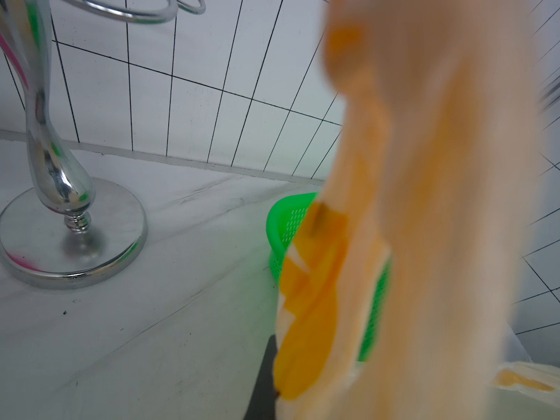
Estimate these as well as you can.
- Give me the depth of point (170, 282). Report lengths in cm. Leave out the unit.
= 30.5
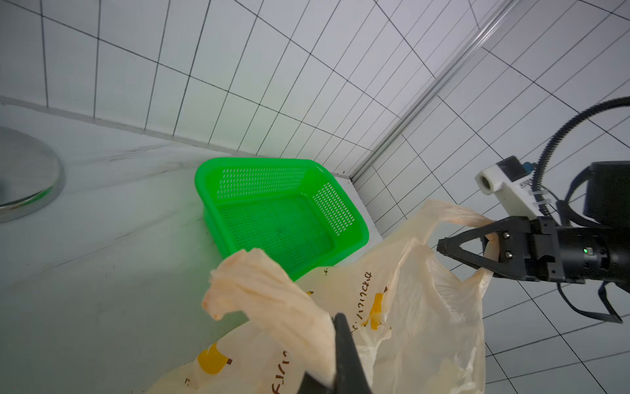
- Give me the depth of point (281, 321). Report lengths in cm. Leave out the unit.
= 7.4
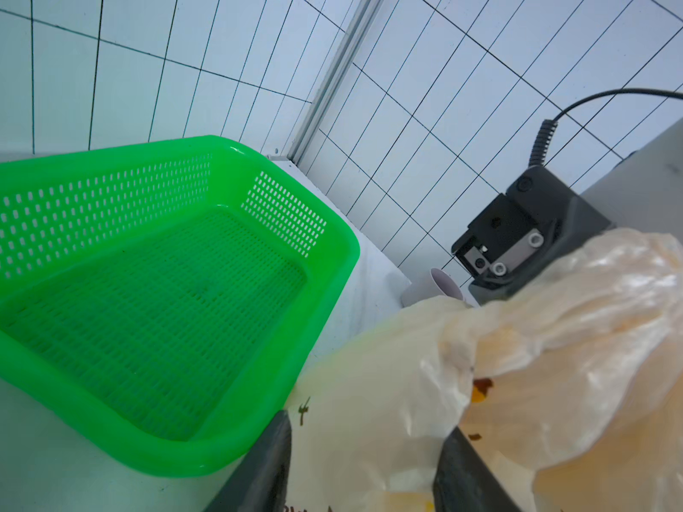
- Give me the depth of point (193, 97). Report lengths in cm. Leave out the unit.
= 47.6
